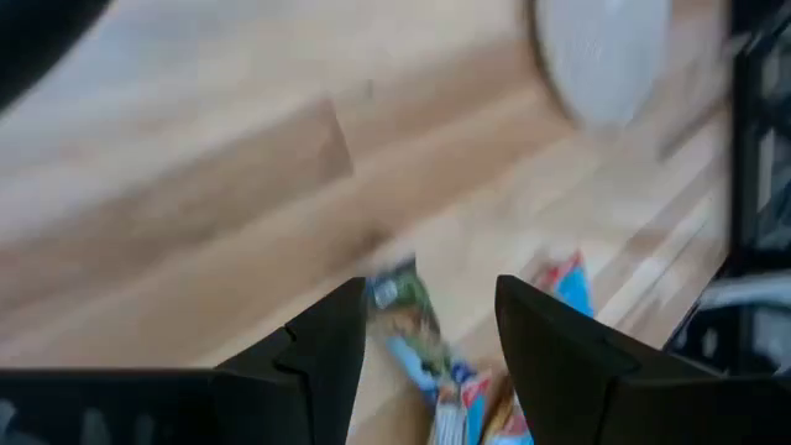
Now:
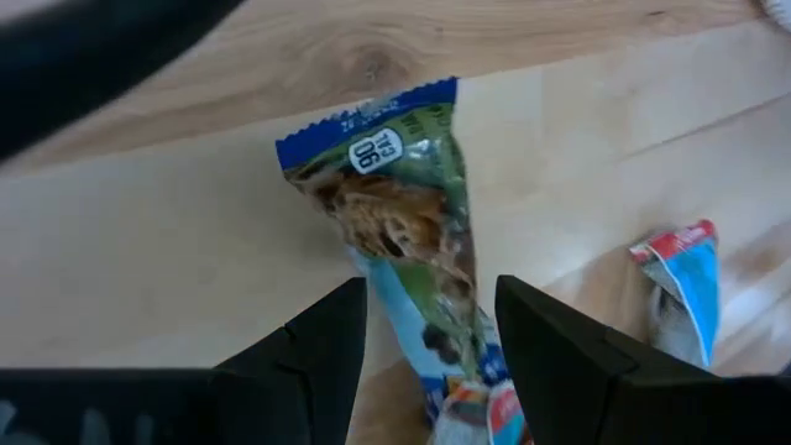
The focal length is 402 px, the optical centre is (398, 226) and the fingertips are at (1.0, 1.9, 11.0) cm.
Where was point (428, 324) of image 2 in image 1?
[422, 360]
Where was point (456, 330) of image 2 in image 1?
[437, 360]
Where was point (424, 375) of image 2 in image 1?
[424, 389]
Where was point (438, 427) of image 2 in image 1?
[436, 415]
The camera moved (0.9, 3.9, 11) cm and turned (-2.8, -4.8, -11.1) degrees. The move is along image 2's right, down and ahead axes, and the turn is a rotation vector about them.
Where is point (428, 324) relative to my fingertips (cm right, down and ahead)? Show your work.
Same point in image 1: (422, 360)
Lens distortion: small
Corrected for the turn = (422, 360) rotated by (2.8, 4.8, 11.1) degrees = (431, 345)
Disparity in y = 345 - 324 = 21 px
Pixels from centre = 345 - 226 = 119 px
Depth = (focal length × move down - pixels from centre × move ahead) / disparity = (402 × 3.9 - 119 × 11) / 21 = (1567.8 - 1309) / 21 = 258.8 / 21 = 12.3 cm
Right of the camera = (x - centre x) × depth / focal length = (428 - 398) × 12.3 / 402 = 0.9 cm
Down from the camera = (y - centre y) × depth / focal length = (324 - 226) × 12.3 / 402 = 3.0 cm
Offset = (right, down, depth) - fingertips = (0.9, 3.0, 12.3) - (1.0, 1.9, 11.0) = (-0.1, 1.1, 1.3) cm
Would closing now pinch that exact spot? maybe
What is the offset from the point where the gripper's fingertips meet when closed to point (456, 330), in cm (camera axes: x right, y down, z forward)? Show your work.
Same point in image 1: (437, 360)
Lens distortion: small, but the parallax is too slight for a reliable depth
Depth by eye ≈ 11.6 cm
Right of the camera = (x - centre x) × depth / focal length = (456 - 398) × 11.6 / 402 = 1.7 cm
Down from the camera = (y - centre y) × depth / focal length = (330 - 226) × 11.6 / 402 = 3.0 cm
Offset = (right, down, depth) - fingertips = (1.7, 3.0, 11.6) - (1.0, 1.9, 11.0) = (0.7, 1.1, 0.6) cm
Would closing now pinch that exact spot? maybe
